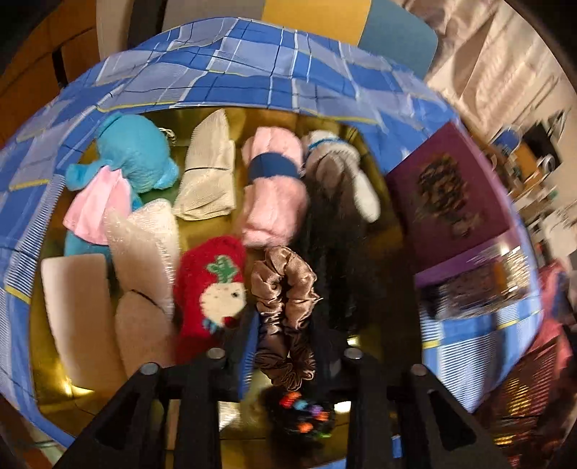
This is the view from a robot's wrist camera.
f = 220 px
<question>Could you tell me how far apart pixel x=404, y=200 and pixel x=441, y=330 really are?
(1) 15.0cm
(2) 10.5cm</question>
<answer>1</answer>
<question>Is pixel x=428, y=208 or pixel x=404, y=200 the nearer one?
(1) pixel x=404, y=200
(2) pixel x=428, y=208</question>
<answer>2</answer>
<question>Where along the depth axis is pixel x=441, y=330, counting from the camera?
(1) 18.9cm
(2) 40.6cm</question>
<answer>1</answer>
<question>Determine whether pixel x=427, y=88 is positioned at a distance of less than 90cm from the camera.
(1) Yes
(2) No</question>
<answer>1</answer>
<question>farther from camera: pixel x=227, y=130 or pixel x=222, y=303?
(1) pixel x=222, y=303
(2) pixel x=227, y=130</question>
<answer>2</answer>
